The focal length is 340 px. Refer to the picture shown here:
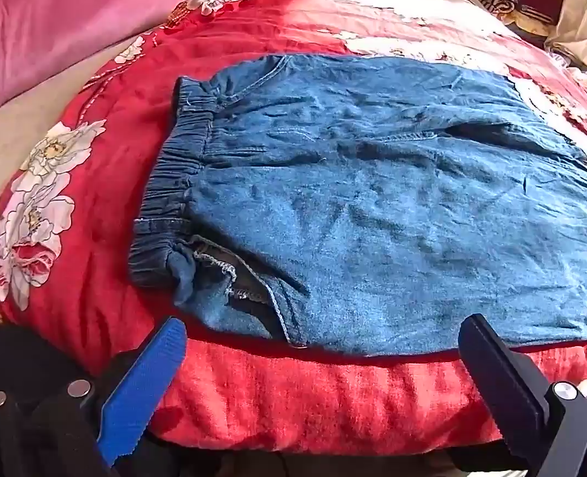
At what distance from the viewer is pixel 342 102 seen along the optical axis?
312 millimetres

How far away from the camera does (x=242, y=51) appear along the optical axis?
0.382 m

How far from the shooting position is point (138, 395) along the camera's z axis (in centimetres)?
7.8

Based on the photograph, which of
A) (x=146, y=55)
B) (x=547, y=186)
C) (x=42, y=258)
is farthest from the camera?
(x=146, y=55)

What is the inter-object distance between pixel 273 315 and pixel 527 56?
2.502 feet

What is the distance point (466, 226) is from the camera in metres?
0.225

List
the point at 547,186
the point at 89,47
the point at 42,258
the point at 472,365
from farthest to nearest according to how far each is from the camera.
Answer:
the point at 89,47, the point at 547,186, the point at 42,258, the point at 472,365

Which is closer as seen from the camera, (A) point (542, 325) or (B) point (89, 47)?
(A) point (542, 325)

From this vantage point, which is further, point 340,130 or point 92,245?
point 340,130

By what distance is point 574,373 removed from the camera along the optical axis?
0.184 m

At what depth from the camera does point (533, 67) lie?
48.3cm

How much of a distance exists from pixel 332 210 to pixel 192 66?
0.283m

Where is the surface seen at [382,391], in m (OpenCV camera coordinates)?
(0.052, 0.093, 0.185)

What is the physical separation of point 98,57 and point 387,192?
0.553 meters

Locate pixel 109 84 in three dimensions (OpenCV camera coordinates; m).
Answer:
(-0.234, -0.187, 0.345)

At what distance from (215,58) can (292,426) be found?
1.323 feet

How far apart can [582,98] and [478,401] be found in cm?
60.7

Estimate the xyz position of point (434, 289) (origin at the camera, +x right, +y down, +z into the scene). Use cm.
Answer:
(8.8, 3.3, 19.7)

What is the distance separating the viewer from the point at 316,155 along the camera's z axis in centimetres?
24.9

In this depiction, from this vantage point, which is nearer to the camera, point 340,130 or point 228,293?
point 228,293

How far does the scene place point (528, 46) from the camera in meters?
0.568

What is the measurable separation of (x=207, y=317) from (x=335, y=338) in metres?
0.071

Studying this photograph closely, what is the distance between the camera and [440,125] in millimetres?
268
